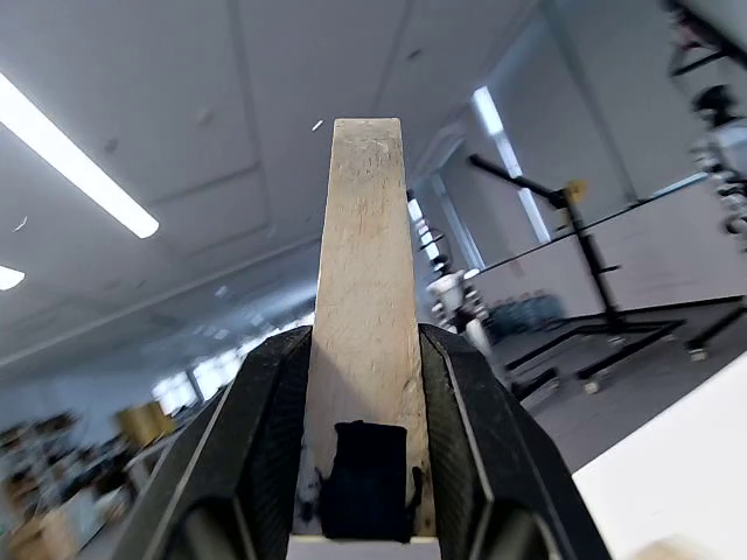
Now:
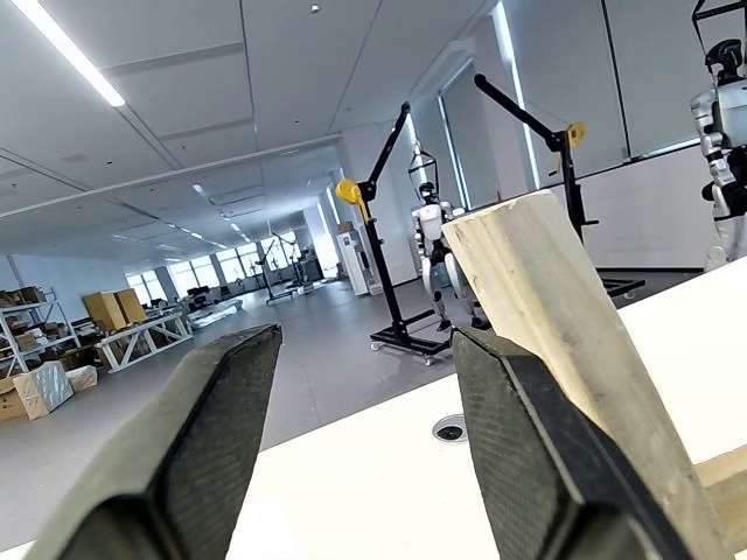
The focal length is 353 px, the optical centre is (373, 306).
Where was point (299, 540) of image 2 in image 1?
out of view
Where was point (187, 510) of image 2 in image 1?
on the gripper
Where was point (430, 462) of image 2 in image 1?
out of view
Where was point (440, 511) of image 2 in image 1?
out of view
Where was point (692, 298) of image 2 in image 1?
out of view
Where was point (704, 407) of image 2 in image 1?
out of view
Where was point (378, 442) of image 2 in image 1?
out of view
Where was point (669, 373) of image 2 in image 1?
out of view
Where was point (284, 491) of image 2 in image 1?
out of view
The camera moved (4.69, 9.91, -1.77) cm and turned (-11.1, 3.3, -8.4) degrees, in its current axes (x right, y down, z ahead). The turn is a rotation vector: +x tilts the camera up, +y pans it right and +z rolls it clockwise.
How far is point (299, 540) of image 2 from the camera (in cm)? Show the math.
In image 1: out of view, so can't triangulate
Estimated depth ≈ 32.0 cm
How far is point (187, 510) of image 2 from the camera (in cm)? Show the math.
In image 1: it moves with the camera, so can't triangulate
Estimated depth ≈ 5.6 cm
